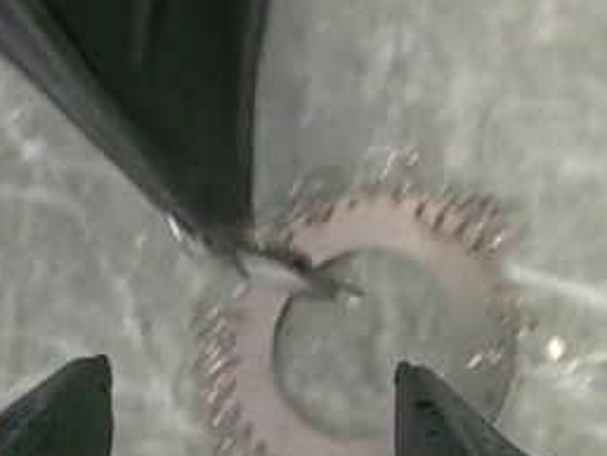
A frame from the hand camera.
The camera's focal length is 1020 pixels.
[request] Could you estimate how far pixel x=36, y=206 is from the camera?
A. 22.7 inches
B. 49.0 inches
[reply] A
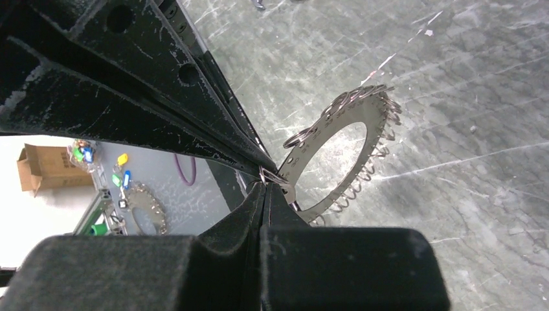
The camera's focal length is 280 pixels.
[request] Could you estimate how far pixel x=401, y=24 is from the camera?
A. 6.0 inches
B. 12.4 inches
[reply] B
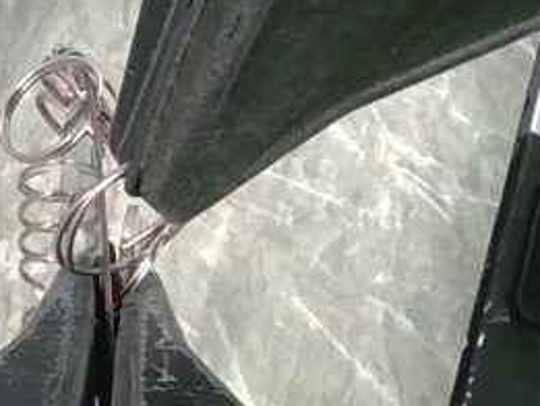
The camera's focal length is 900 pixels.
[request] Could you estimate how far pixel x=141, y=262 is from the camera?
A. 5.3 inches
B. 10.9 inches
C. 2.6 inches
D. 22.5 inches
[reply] A
